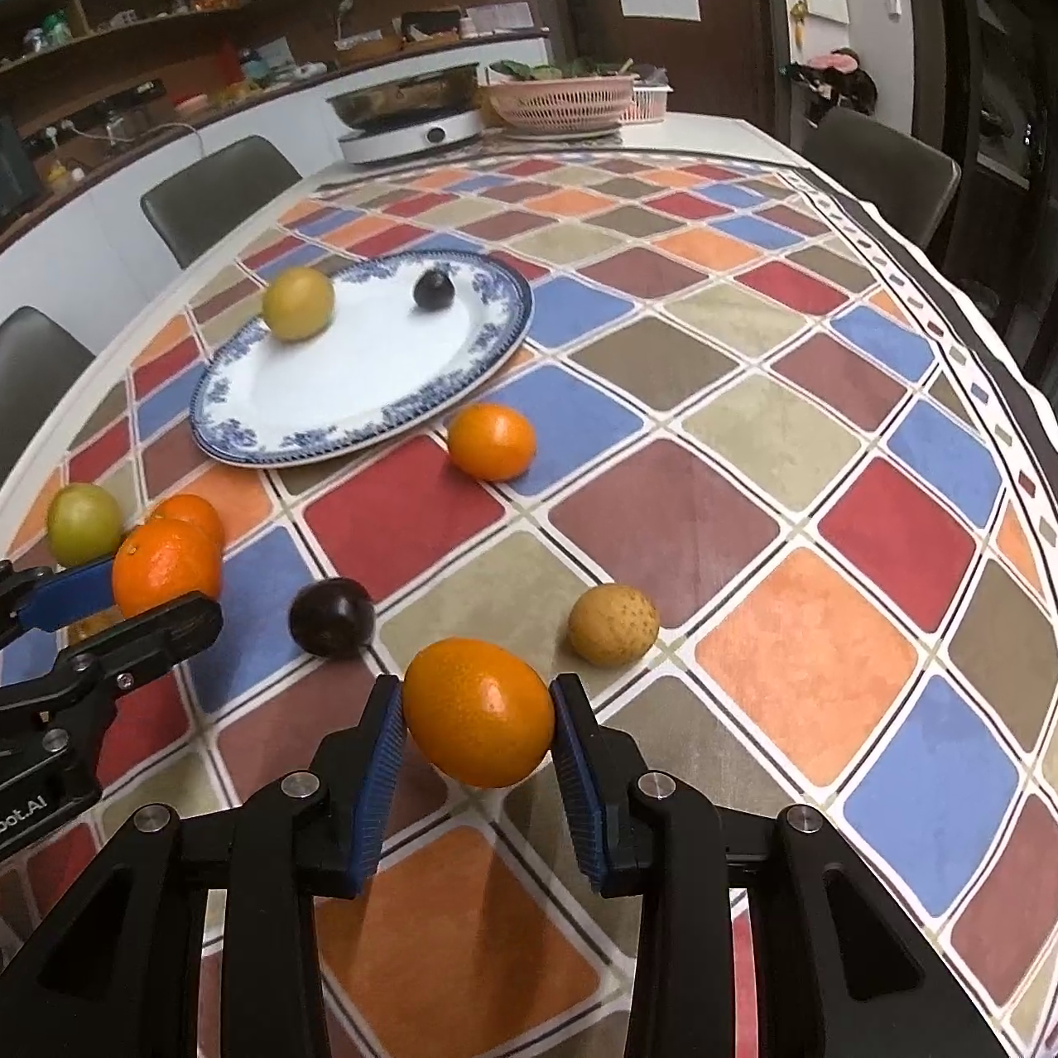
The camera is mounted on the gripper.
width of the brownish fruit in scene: 26 mm
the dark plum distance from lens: 159 mm
